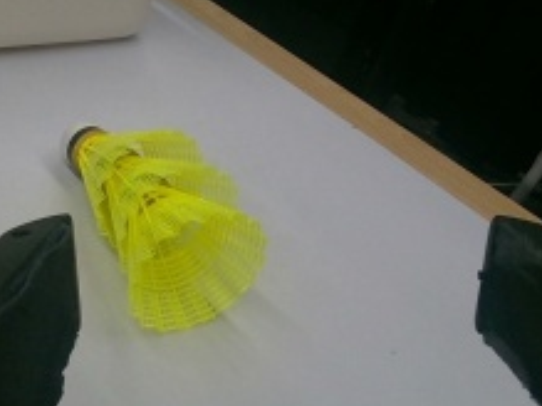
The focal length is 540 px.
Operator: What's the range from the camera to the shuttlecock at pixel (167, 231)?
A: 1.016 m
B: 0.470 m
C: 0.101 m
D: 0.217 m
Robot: D
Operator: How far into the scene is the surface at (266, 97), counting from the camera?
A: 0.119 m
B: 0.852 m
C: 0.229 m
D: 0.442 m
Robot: D
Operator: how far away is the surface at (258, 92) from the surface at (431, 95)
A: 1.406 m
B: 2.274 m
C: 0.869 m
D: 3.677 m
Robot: A
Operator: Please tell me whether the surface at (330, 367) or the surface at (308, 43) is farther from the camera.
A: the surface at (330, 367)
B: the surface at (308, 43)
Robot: B
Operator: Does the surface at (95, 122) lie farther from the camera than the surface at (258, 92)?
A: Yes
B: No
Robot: B
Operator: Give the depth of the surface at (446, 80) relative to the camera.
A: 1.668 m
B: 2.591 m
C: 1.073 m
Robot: A
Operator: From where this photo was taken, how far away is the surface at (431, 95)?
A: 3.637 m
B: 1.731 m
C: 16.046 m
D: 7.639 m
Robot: B
